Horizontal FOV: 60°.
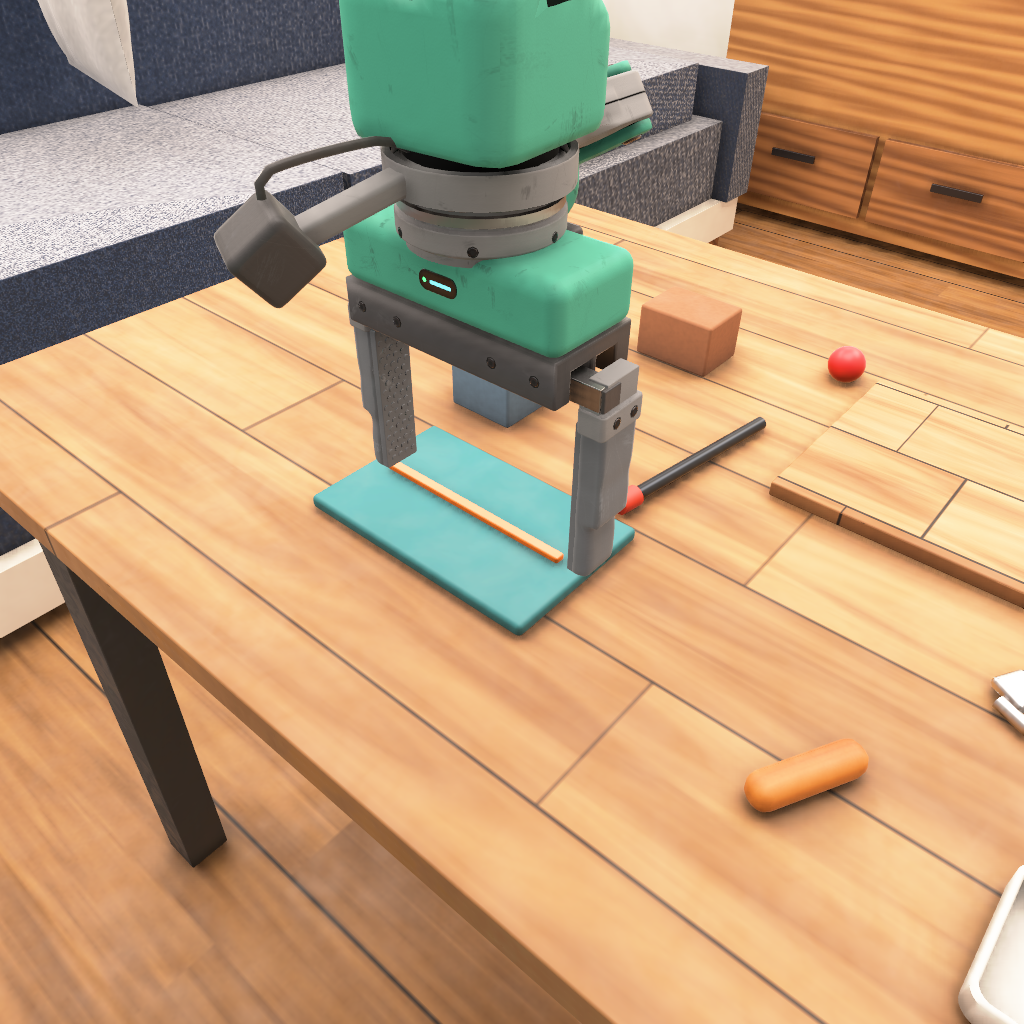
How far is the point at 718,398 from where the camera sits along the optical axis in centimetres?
84.5

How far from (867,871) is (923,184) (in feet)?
9.585

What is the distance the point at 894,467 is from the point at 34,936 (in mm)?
1257

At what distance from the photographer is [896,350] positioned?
923mm

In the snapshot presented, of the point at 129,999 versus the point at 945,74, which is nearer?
the point at 129,999

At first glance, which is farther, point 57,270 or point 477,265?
point 57,270

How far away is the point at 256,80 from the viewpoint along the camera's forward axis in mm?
2480

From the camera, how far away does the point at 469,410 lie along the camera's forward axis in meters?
0.825

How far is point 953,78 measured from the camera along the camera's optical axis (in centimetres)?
267.4

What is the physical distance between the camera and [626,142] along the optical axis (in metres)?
0.363

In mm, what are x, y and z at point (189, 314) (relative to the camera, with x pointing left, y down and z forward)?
(358, -219, 973)

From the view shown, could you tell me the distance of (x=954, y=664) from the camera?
0.586 meters

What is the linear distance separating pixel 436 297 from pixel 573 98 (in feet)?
0.275

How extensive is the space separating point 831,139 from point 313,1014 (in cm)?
296.8

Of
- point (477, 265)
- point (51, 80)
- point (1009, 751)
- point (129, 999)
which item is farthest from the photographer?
point (51, 80)

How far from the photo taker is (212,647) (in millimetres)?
592

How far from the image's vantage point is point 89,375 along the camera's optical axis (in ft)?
2.848

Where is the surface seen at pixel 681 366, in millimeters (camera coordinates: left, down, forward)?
(-171, -147, 885)

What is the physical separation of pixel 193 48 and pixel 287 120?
382mm

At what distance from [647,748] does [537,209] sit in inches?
13.62

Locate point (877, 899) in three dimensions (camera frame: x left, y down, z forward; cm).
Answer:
(-19.1, 20.3, 46.0)

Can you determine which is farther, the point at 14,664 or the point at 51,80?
the point at 51,80

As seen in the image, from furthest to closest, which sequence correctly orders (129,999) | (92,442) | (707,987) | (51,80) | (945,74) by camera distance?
(945,74)
(51,80)
(129,999)
(92,442)
(707,987)
